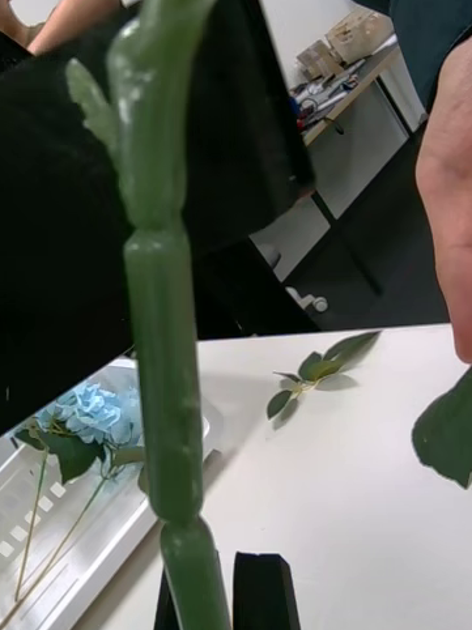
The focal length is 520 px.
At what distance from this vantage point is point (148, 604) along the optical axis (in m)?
0.483

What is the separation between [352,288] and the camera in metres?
2.441

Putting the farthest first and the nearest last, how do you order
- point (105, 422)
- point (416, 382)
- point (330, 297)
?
point (330, 297), point (105, 422), point (416, 382)

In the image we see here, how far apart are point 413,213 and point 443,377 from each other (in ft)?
7.727

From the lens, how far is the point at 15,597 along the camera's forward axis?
2.039 feet

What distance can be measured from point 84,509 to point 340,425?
1.264 ft

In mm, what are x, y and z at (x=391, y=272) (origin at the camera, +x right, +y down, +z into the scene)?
(695, -191, 2329)

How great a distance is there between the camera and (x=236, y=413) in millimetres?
656

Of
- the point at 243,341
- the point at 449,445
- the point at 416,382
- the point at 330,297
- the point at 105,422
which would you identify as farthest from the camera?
the point at 330,297

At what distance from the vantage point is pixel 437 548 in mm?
355

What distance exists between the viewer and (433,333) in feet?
1.752

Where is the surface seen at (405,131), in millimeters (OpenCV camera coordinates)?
(1106, -1199, 3375)

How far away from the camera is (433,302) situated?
6.415 ft

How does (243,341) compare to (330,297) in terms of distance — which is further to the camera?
(330,297)

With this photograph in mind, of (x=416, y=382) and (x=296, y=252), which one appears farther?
(x=296, y=252)

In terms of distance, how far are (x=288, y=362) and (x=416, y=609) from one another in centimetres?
37.2

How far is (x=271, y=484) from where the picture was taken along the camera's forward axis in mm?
511

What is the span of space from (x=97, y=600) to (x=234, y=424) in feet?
0.801

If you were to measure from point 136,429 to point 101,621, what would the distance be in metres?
0.213

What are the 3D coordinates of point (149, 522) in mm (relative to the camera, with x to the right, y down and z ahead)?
(-91, 219, 539)

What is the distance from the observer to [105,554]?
0.515 metres

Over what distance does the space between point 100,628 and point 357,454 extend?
0.306 metres
